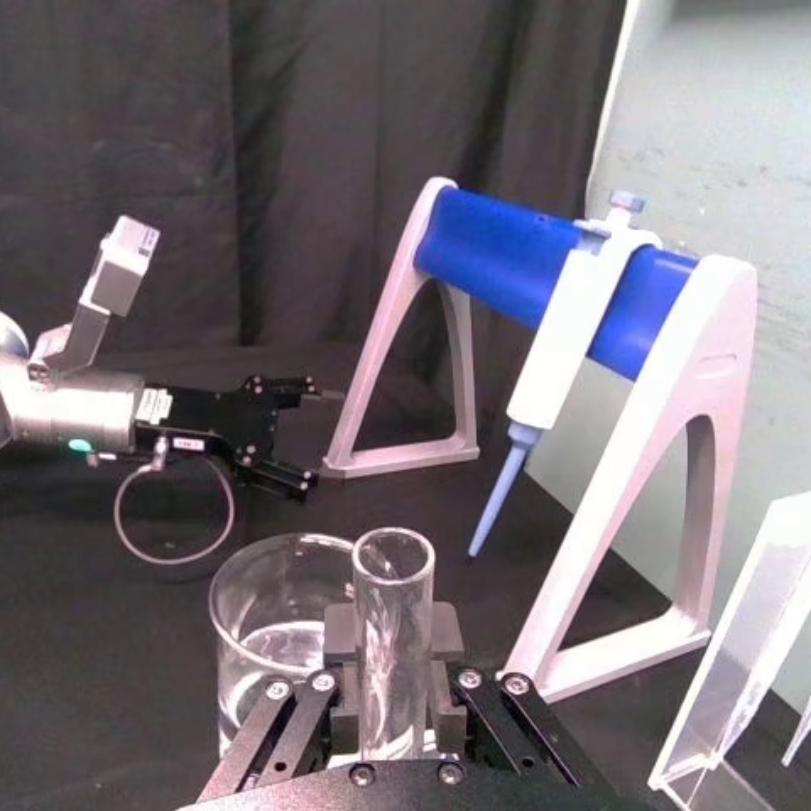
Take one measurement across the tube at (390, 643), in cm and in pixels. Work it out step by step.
Real span: about 1.5 cm
Edge pixels: (357, 643), (429, 643)
Span in the image = 429 - 357 = 72 px
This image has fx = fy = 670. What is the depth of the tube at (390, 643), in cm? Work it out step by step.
Depth = focal length * real span / span in the image = 670 * 1.5 / 72 = 14.0 cm
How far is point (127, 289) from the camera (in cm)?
37.4
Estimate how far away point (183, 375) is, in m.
0.848
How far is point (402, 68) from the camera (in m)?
0.848
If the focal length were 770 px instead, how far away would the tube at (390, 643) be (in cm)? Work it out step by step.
Depth = focal length * real span / span in the image = 770 * 1.5 / 72 = 16.0 cm
